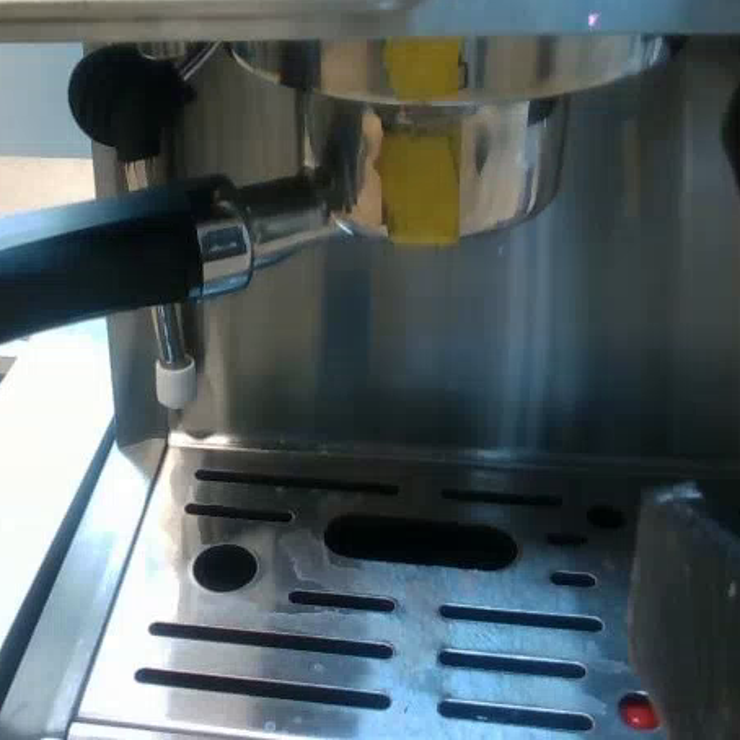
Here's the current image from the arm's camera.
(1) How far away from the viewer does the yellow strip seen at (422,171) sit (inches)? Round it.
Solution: 8
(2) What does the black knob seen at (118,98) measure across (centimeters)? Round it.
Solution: 3
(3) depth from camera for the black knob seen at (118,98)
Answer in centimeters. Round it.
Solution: 26
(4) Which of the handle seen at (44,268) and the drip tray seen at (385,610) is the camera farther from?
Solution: drip tray
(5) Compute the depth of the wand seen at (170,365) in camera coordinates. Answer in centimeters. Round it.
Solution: 31
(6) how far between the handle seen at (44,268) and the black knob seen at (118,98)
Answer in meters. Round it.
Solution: 0.08
